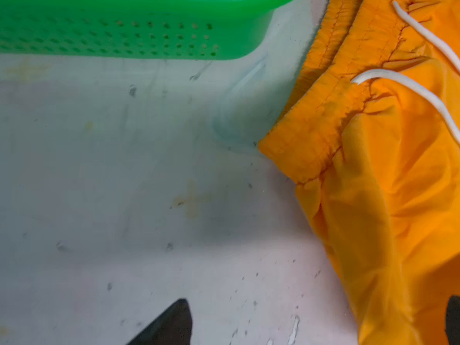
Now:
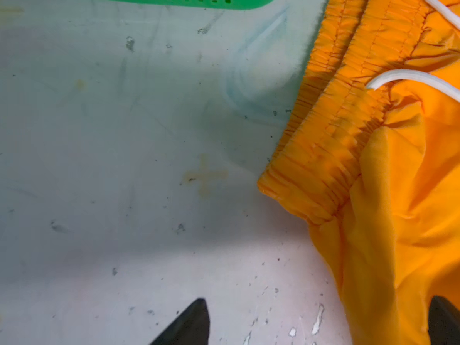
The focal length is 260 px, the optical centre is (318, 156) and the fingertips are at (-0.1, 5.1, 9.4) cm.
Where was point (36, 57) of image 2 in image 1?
[54, 105]
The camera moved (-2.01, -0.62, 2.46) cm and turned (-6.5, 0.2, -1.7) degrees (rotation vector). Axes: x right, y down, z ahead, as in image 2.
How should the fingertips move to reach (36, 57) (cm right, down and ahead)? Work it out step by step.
Match in image 1: (54, 105)
Lens distortion: small, but non-square pixels can throw off triangulation
Estimated depth ≈ 14.3 cm
Right of the camera ≈ -15.5 cm
Down from the camera ≈ -5.2 cm
Offset = (right, down, depth) − fingertips = (-15.5, -5.2, 14.3) − (-0.1, 5.1, 9.4) = (-15.4, -10.3, 4.9) cm
Between the fingers? no
